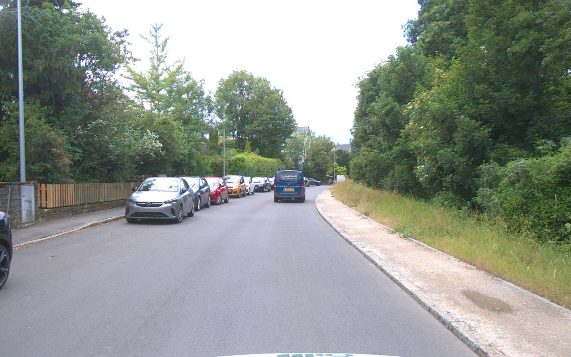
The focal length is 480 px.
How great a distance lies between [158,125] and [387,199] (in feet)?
48.6

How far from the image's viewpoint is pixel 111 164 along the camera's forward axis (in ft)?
69.3

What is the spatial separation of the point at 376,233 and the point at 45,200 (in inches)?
405

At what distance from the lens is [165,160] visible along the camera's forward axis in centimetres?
2840

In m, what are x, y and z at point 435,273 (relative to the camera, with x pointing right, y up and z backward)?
(2.26, -1.45, -7.45)

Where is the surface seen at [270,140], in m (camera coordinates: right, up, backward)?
(-3.09, 5.06, -73.66)

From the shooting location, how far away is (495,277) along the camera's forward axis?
706cm

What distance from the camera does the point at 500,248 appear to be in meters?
7.70

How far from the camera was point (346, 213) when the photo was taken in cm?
1901

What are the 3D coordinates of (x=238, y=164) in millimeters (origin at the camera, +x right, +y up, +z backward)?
(-5783, 1133, -54108)

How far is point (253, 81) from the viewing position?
77.0 metres

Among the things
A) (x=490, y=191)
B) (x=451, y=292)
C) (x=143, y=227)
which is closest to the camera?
(x=451, y=292)

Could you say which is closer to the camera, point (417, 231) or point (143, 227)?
point (417, 231)

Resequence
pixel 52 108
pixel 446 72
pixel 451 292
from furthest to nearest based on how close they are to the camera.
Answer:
1. pixel 446 72
2. pixel 52 108
3. pixel 451 292

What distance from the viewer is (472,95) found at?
51.5 feet

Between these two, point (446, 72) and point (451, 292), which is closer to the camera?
point (451, 292)

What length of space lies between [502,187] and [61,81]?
15530 millimetres

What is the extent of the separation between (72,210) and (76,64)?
504 centimetres

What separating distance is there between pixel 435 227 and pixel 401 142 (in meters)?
11.3

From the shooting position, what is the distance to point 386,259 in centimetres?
879

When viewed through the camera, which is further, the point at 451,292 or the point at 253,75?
the point at 253,75

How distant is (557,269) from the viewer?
6263 mm

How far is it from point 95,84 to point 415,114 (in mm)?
12706
